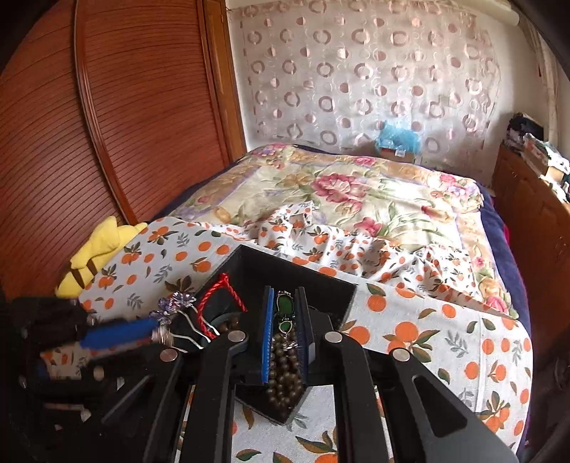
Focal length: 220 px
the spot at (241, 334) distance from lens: 7.9 cm
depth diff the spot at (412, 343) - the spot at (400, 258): -35.6 cm
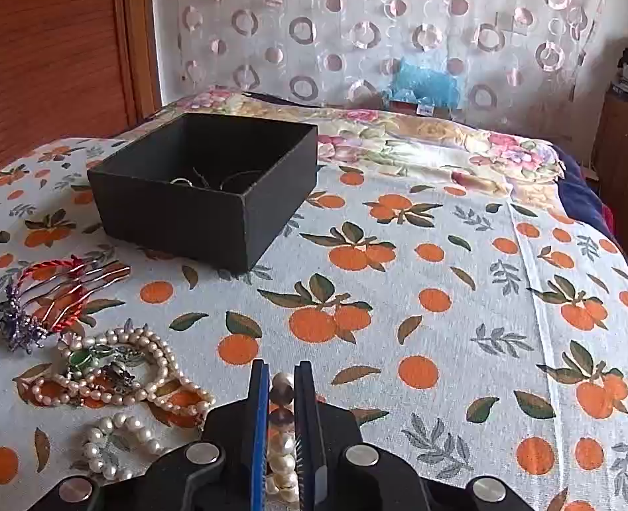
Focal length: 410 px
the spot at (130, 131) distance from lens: 115.0 cm
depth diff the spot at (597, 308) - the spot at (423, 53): -159.4 cm
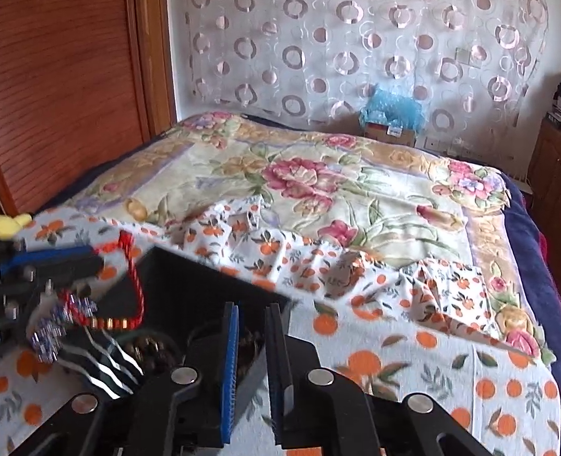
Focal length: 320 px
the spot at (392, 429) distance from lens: 6.5 cm
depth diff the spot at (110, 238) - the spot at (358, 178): -71.3 cm
